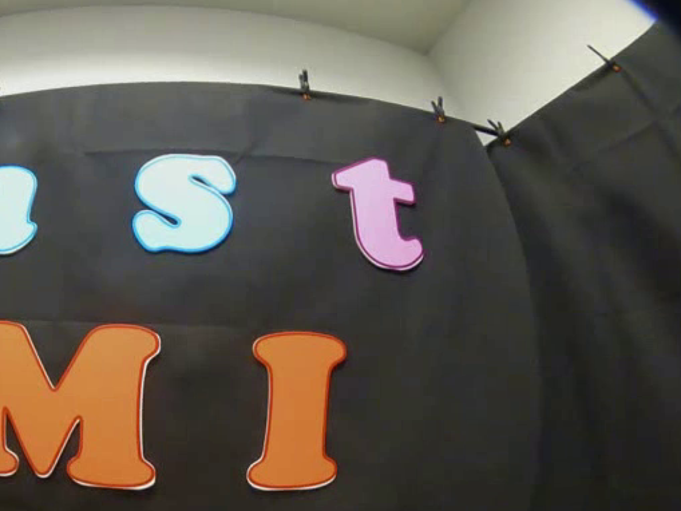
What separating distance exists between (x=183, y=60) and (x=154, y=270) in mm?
919

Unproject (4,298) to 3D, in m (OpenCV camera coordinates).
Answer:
(-0.573, 0.061, 0.570)

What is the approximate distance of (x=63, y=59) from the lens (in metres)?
1.017

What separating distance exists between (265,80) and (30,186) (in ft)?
2.715

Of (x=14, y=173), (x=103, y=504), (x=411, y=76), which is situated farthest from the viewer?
(x=411, y=76)

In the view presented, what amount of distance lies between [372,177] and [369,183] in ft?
0.076

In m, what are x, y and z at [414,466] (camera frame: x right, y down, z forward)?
(0.168, 0.417, 0.706)

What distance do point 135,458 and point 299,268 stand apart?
18.54 inches

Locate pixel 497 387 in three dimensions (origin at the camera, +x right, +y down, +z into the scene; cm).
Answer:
(34.5, 27.3, 81.7)

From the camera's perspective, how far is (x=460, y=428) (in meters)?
0.760

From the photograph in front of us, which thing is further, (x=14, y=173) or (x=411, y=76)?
(x=411, y=76)

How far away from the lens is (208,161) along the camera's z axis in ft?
2.667

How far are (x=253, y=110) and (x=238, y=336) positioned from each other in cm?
58.2

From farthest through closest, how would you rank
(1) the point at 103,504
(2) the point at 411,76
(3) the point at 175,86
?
(2) the point at 411,76, (3) the point at 175,86, (1) the point at 103,504

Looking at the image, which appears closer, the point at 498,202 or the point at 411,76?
the point at 498,202

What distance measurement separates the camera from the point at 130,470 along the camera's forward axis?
0.533 metres

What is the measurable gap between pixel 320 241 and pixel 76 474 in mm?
643

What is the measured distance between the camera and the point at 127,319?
24.94 inches

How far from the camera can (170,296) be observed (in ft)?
2.216

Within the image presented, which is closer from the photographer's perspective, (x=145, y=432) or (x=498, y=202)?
(x=145, y=432)

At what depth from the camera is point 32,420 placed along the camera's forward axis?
1.649ft

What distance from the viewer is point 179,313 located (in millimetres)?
669

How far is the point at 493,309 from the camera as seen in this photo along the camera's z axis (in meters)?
0.886
